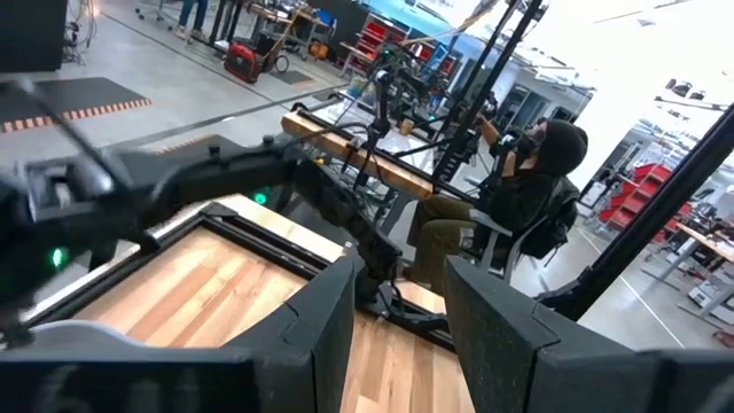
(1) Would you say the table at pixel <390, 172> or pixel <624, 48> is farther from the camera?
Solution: Pixel <624, 48>
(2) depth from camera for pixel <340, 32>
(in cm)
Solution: About 547.2 centimeters
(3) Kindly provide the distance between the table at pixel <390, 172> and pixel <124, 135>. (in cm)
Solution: About 211.0 centimeters
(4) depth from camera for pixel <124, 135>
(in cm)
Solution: About 267.6 centimeters
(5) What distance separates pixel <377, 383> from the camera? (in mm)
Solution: About 623 millimeters
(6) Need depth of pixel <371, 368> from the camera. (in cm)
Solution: About 64.6 centimeters
